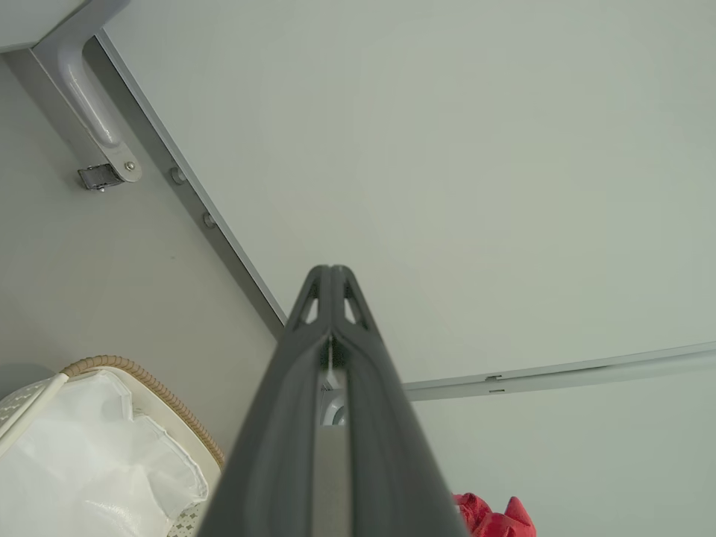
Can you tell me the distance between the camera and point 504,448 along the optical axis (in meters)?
1.064

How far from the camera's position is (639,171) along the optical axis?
0.559 m

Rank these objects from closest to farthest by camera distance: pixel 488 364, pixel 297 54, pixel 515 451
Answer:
1. pixel 297 54
2. pixel 488 364
3. pixel 515 451

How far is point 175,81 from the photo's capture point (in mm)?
540

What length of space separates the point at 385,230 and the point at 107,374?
19.12 inches

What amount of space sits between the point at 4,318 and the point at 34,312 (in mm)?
34

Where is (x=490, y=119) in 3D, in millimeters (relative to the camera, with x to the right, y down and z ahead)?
(194, -219, 540)

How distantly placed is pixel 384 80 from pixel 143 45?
1.240 ft

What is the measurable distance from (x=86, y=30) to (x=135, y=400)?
0.456m

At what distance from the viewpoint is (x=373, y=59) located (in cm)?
50.4

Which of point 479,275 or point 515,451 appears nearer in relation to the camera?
point 479,275

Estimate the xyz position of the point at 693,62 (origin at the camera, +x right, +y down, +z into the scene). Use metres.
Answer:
(0.422, -0.259, 0.461)

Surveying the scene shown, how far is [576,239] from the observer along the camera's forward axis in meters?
0.645

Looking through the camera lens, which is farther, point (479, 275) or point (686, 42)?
point (479, 275)

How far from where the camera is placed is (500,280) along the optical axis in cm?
72.0

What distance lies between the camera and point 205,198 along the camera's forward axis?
2.200 ft

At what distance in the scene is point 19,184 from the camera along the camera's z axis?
0.422 metres

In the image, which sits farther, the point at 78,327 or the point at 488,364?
the point at 488,364

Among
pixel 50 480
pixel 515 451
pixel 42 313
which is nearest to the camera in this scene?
pixel 50 480

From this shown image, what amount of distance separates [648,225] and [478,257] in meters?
0.262

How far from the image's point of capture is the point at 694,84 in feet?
1.562

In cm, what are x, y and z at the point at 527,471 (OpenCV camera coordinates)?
(50.2, 60.2, 112.2)

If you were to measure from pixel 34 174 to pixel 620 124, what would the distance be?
0.819 m
